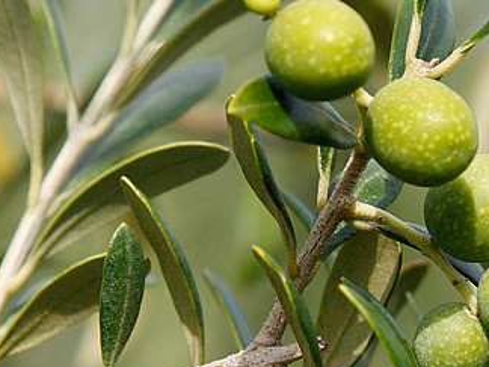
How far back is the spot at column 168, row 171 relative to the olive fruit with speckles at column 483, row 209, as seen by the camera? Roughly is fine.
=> about 5 cm
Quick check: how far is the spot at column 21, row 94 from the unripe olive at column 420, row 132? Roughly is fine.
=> about 13 cm
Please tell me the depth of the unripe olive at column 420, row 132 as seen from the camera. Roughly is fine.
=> about 18 cm
